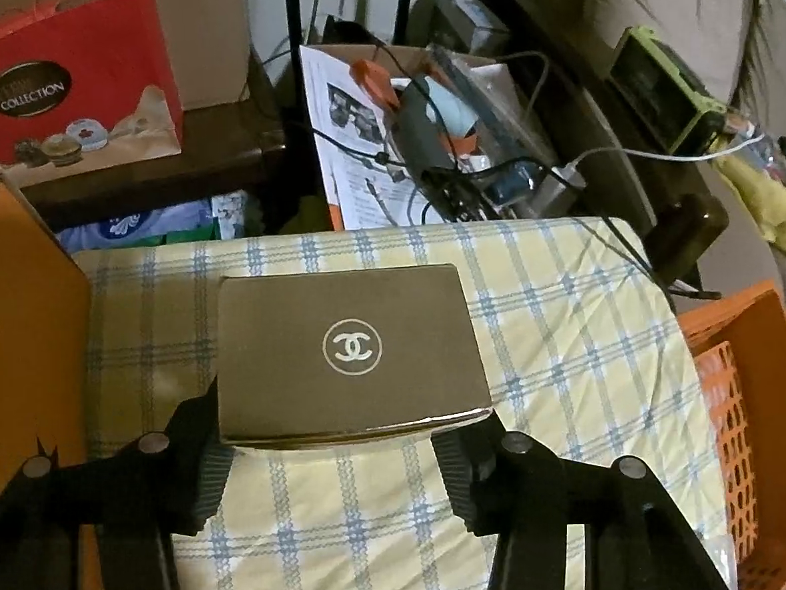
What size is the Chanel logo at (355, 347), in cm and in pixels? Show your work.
Actual span ≈ 1.1 cm
Endpoints: (322, 347), (382, 347)
Apparent span = 382 − 322 = 60 px
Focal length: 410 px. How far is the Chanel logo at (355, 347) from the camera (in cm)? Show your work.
Depth = focal length × actual span ÷ apparent span = 410 × 1.1 ÷ 60 = 7.5 cm
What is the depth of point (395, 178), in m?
0.479
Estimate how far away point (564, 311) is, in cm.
20.5
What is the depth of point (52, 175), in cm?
45.2
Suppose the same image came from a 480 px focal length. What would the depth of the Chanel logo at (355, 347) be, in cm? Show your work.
Depth = focal length × actual span ÷ apparent span = 480 × 1.1 ÷ 60 = 8.8 cm
